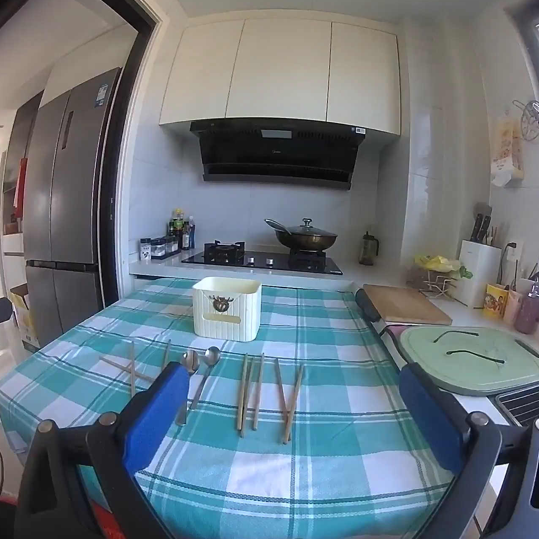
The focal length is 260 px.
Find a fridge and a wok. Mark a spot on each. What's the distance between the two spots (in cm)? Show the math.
Fridge: pixel (78, 262), depth ≈ 99.7 cm
Wok: pixel (302, 237), depth ≈ 119.8 cm
Offset in the image plane ≈ 116.4 cm
Depth offset = 119.8 − 99.7 = 20.1 cm
Straight-line distance = √(offset in the image plane² + depth offset²) = √(116.4² + 20.1²) = 118.1 cm
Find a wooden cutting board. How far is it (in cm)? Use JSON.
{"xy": [396, 304], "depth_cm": 74.2}
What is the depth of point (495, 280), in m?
0.79
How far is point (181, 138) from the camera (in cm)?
135.7
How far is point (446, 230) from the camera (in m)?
1.01
